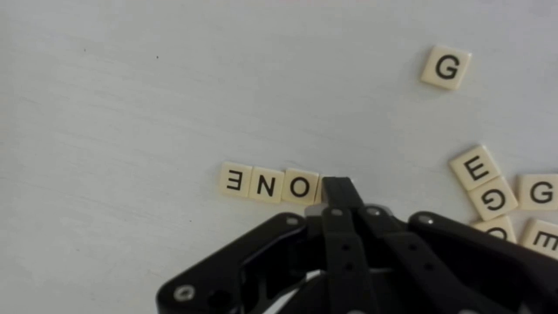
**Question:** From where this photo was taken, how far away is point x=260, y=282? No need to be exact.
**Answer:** 4 in or so.

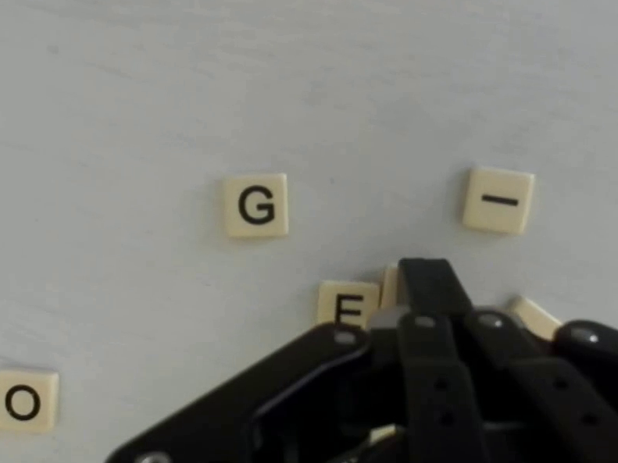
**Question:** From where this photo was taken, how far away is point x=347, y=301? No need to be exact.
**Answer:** 7 in or so.

